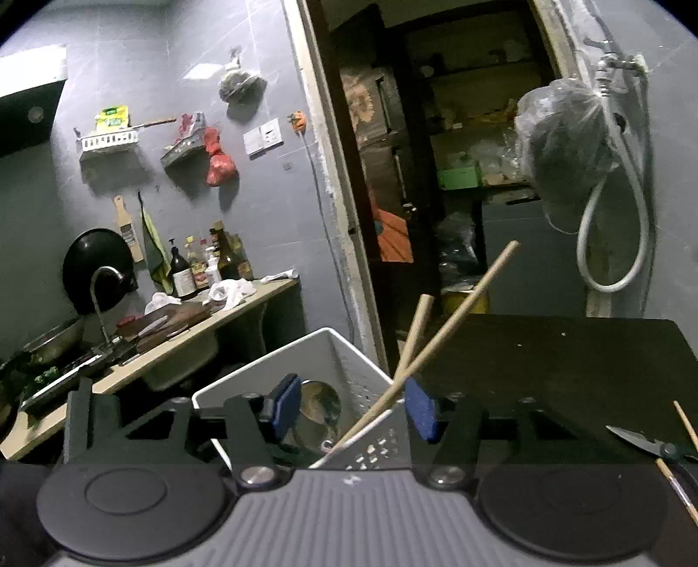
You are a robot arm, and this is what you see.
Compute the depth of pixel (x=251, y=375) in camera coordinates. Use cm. 21.3 cm
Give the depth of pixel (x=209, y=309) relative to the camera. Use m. 0.929 m
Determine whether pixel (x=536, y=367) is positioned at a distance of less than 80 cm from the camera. yes
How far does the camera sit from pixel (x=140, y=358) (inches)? 28.5 in
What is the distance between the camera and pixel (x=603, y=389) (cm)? 31.2 cm
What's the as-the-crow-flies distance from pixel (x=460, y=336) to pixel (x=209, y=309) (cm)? 74.4 cm
